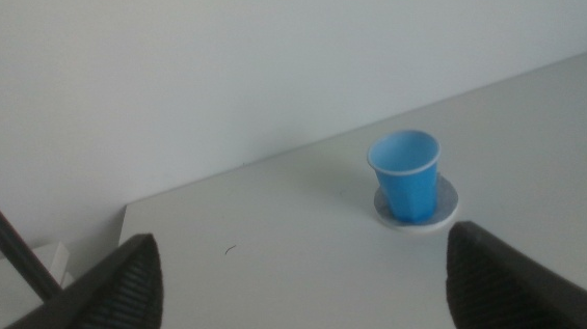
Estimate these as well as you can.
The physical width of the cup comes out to 57 mm.
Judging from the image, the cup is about 96 mm long.
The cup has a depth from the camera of 516 mm.
